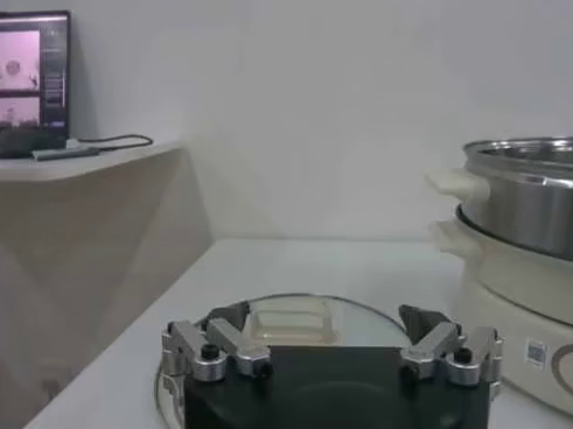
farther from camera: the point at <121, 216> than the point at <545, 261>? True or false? true
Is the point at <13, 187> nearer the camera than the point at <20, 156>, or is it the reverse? point at <20, 156>
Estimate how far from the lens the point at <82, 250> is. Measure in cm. 93.4
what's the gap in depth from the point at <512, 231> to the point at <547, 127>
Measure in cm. 32.6
